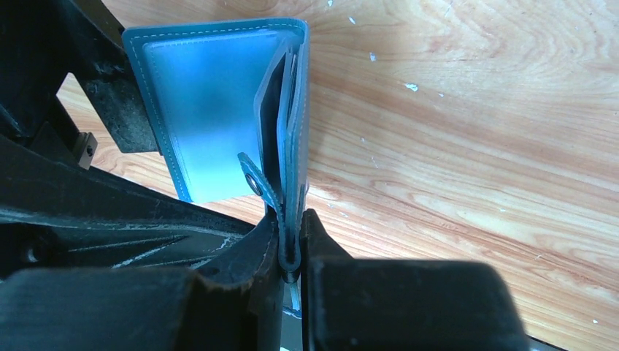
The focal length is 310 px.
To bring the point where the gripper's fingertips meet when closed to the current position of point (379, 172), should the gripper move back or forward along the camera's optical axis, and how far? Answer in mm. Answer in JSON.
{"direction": "forward", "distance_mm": 46}

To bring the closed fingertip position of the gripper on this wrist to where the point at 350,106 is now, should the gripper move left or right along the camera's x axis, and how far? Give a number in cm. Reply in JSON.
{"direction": "right", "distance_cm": 3.1}

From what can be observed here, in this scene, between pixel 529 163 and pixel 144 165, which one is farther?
pixel 144 165

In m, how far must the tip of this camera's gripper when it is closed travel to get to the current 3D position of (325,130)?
0.064

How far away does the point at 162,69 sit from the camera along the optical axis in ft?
0.425

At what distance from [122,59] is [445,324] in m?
0.150

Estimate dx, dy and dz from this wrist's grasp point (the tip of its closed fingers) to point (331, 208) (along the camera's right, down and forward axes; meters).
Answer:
(0.023, 0.006, 0.068)

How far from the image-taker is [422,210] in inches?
7.80

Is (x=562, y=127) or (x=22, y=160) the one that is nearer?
(x=22, y=160)

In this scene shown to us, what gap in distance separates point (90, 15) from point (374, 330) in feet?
0.494

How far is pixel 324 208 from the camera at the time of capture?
21.9 centimetres

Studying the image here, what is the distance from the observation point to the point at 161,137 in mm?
152

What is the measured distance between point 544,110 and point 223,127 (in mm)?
160

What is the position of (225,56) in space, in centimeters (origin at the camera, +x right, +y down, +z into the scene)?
(-3.4, -4.9, 13.1)

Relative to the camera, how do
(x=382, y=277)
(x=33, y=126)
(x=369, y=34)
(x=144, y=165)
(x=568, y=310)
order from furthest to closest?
(x=144, y=165) > (x=568, y=310) > (x=369, y=34) > (x=33, y=126) > (x=382, y=277)

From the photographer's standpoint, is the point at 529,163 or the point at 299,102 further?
the point at 529,163

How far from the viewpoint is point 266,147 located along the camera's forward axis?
4.72 inches

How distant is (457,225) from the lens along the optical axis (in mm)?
196

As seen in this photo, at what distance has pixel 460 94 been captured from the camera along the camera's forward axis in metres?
0.162

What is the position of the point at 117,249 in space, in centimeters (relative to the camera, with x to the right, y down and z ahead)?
(-7.0, 2.8, 11.6)

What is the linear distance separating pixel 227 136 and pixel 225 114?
0.042 feet

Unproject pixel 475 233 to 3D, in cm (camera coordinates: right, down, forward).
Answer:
(10.6, 3.7, 19.5)

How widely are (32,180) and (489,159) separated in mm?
196

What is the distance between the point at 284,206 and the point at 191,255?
0.161 ft

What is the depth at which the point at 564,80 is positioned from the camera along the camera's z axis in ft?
0.481

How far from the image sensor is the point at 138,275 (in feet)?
0.108

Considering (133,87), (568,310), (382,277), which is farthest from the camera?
(568,310)
